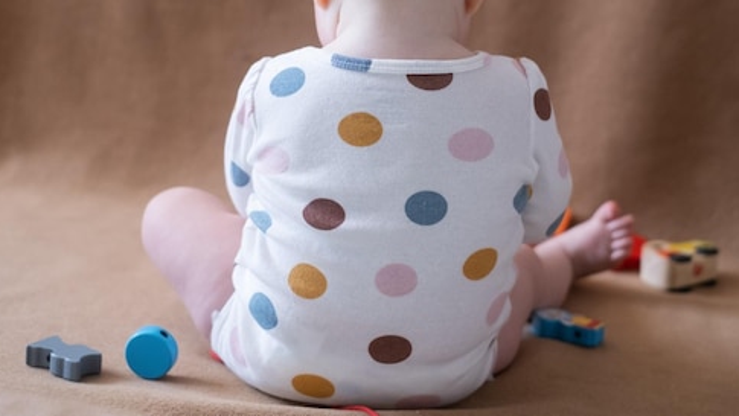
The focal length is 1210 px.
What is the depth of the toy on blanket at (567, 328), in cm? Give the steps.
Edges: (530, 318), (604, 335)
Physical span ≈ 8.3 cm
Span in the image = √((604 − 530)² + (335 − 318)²) = 76 px
Distance from the camera = focal length × physical span ÷ span in the image = 1210 × 8.3 ÷ 76 = 132.1 cm
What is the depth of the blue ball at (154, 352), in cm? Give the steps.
Edges: (151, 325), (151, 380)
Physical span ≈ 5.1 cm
Span in the image = 380 − 325 = 55 px
Distance from the camera = focal length × physical span ÷ span in the image = 1210 × 5.1 ÷ 55 = 112.2 cm
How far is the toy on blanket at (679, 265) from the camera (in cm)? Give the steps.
Edges: (639, 265), (718, 266)
Physical span ≈ 9.9 cm
Span in the image = √((718 − 639)² + (266 − 265)²) = 79 px
Distance from the camera = focal length × physical span ÷ span in the image = 1210 × 9.9 ÷ 79 = 151.6 cm
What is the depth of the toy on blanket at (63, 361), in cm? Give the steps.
Edges: (26, 346), (101, 371)
Physical span ≈ 7.2 cm
Span in the image = √((101 − 26)² + (371 − 346)²) = 79 px
Distance from the camera = focal length × physical span ÷ span in the image = 1210 × 7.2 ÷ 79 = 110.3 cm
